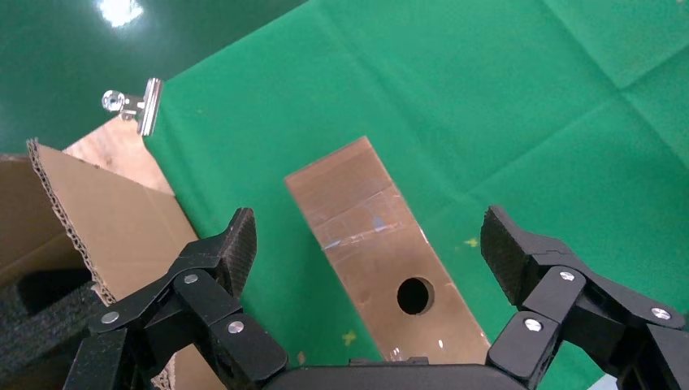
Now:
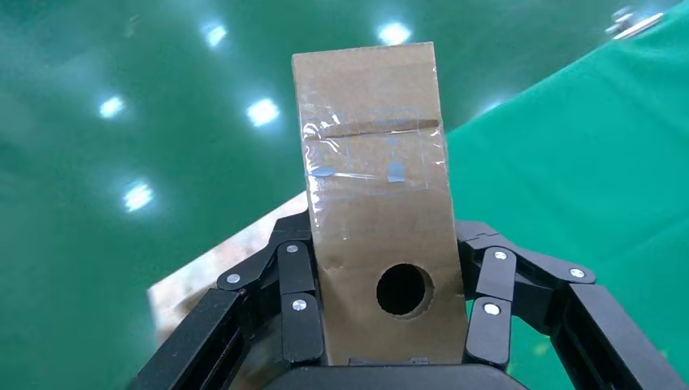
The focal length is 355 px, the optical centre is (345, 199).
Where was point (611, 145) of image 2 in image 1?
[476, 48]
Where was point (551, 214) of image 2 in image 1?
[402, 143]
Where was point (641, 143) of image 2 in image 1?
[508, 47]
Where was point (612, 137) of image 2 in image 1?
[477, 38]
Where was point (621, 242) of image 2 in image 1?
[479, 175]
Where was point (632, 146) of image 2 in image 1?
[499, 51]
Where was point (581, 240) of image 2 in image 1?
[436, 175]
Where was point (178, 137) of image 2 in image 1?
out of view
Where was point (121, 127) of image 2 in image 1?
out of view
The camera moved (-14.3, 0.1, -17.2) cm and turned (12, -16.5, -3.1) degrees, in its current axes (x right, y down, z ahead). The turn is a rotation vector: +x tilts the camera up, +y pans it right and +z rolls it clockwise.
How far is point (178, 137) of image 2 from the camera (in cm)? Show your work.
In image 1: out of view, so can't triangulate
Depth ≈ 67.7 cm
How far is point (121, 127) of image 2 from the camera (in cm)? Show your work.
In image 1: out of view, so can't triangulate
Depth ≈ 70.6 cm
